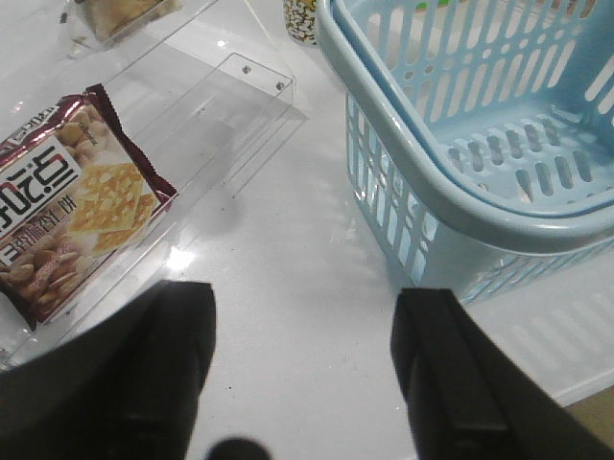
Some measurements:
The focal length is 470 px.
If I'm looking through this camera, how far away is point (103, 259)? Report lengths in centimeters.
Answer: approx. 37 cm
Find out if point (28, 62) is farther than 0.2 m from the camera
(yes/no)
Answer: yes
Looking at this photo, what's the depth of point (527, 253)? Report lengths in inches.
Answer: approx. 8 in
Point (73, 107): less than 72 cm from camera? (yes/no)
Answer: yes
